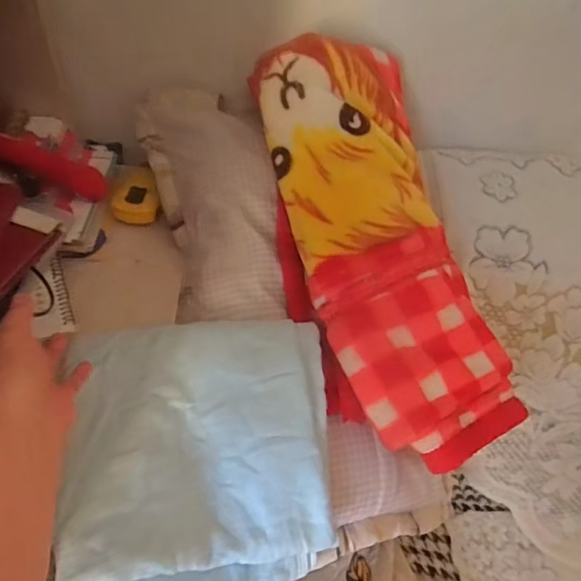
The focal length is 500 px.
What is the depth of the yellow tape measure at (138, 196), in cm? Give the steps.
Edges: (135, 167), (135, 225)
Actual span ≈ 9.4 cm
Span in the image = 225 - 167 = 58 px
Depth = focal length * actual span / span in the image = 500 * 9.4 / 58 = 81.0 cm
